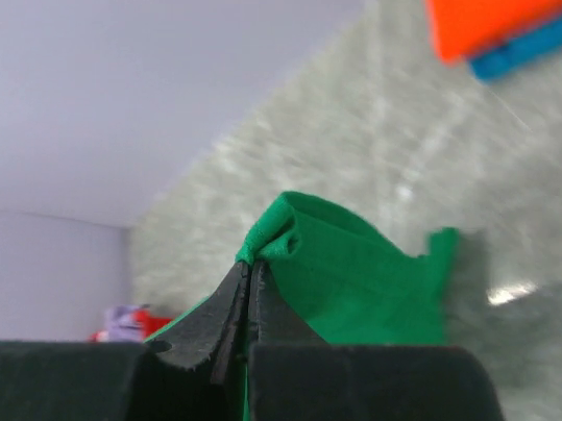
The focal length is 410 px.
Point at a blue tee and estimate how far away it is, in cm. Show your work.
Position in the image: (540, 45)
Edge pixels: (530, 32), (541, 56)
Size in pixels = √((541 - 530)² + (56 - 32)²) = 26 px
Actual size ≈ 2.3 cm
Distance = focal length · actual size / size in pixels = 410 · 2.3 / 26 = 36.3 cm
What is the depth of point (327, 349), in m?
0.034
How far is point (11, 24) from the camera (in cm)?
49.4
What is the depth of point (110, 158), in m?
0.785
